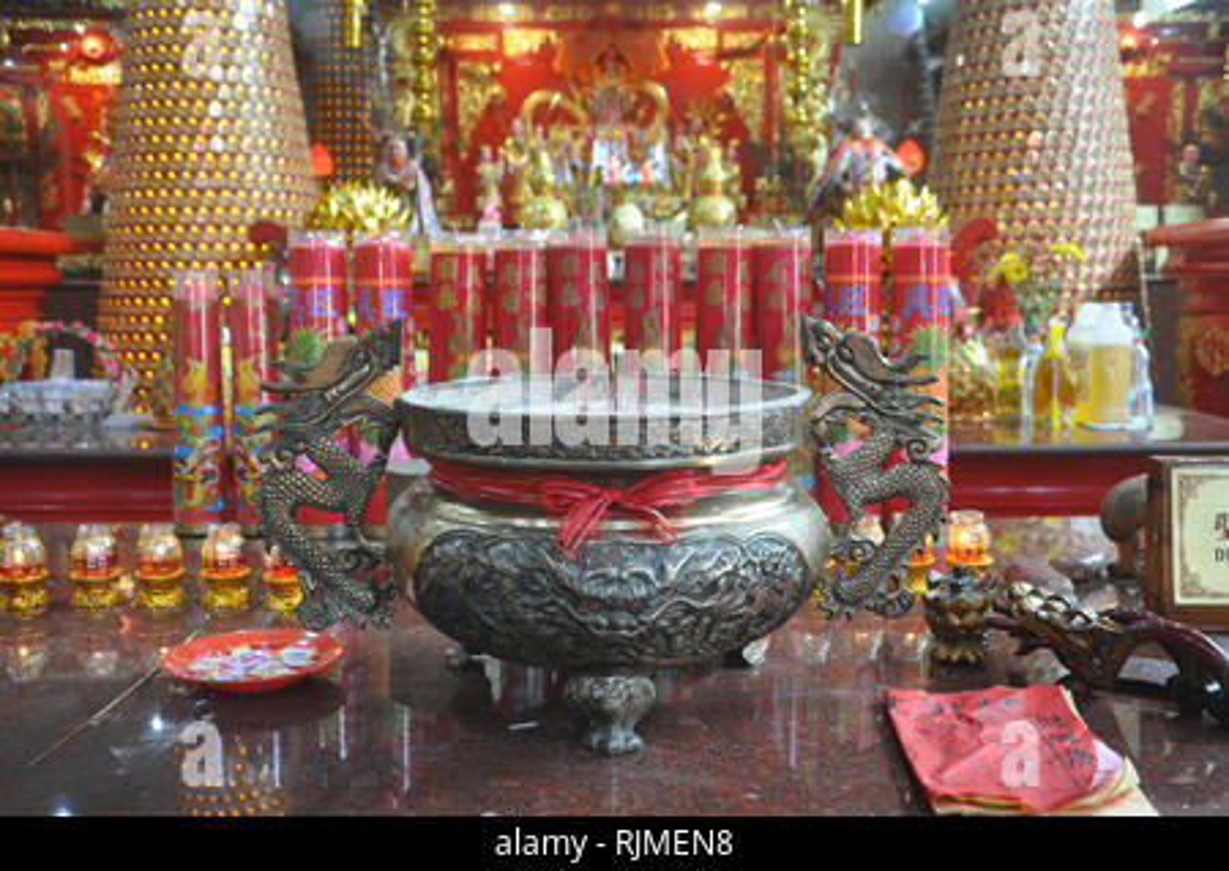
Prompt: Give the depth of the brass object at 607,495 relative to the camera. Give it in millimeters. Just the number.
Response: 1358

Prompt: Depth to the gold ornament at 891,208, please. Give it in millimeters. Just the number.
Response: 1968

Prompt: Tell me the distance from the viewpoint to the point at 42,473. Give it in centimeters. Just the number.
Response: 250.2

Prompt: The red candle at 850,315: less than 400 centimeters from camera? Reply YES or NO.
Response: YES

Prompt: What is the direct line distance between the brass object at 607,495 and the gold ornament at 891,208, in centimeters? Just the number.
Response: 73.6

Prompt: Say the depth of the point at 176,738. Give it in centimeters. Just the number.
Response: 139.9

